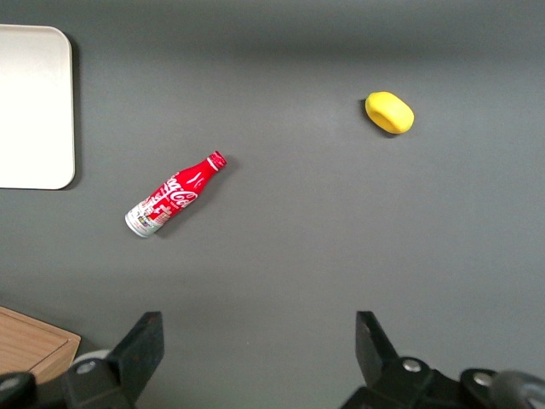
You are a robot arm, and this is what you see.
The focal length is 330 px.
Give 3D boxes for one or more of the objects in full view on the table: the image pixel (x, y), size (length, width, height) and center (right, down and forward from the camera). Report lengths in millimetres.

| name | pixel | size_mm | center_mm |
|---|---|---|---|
| yellow object | [385, 109] | [79, 49, 53] | [187, -149, 538] |
| red coca-cola bottle | [183, 187] | [193, 51, 50] | [-156, -18, 548] |

